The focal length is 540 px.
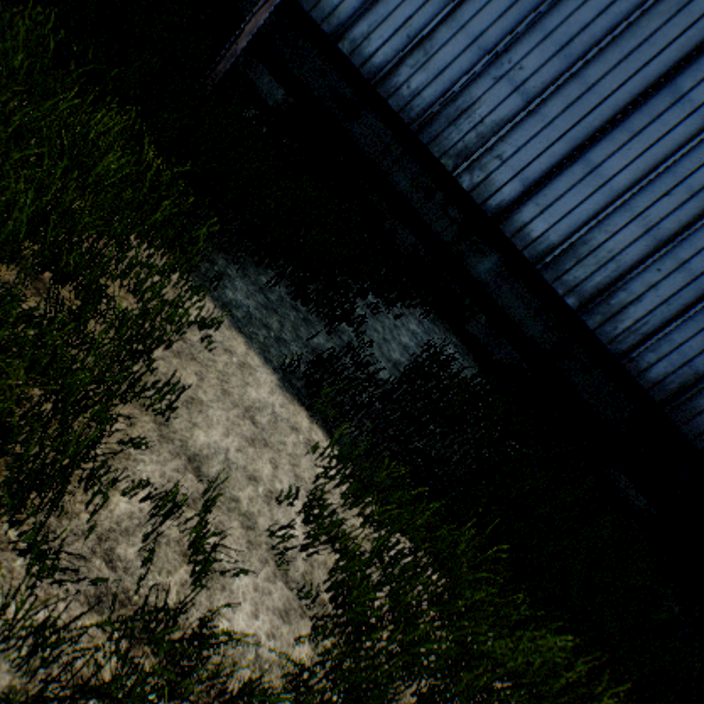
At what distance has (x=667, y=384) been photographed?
44.1 feet

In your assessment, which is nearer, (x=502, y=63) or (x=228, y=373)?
(x=228, y=373)

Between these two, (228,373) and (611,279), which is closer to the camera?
(228,373)

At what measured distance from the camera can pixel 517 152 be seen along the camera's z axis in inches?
509

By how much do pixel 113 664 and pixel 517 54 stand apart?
45.5 feet

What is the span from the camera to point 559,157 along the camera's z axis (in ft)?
42.3

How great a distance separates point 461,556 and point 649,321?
9.70 meters

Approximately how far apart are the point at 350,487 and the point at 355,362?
2509mm

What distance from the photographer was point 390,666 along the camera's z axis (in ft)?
11.9

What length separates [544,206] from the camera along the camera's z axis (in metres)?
13.0

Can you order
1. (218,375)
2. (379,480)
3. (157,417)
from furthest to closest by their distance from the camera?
(379,480), (218,375), (157,417)

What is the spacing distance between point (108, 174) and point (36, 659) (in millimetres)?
4028

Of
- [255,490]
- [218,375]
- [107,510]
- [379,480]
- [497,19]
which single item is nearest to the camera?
[107,510]

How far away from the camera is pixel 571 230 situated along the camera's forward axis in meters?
13.1

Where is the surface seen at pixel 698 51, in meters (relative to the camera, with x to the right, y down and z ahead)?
(7.20, -6.39, 12.33)

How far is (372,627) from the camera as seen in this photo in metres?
3.90

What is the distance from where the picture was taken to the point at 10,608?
7.87ft

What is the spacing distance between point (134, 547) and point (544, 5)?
13891 mm

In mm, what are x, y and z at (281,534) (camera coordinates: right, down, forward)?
(-579, 1412, 4192)

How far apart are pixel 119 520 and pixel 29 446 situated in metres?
0.80

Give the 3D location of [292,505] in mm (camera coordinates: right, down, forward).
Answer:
(-516, 1259, 4440)

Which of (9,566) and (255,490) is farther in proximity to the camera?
(255,490)

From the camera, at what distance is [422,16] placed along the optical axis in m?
12.6
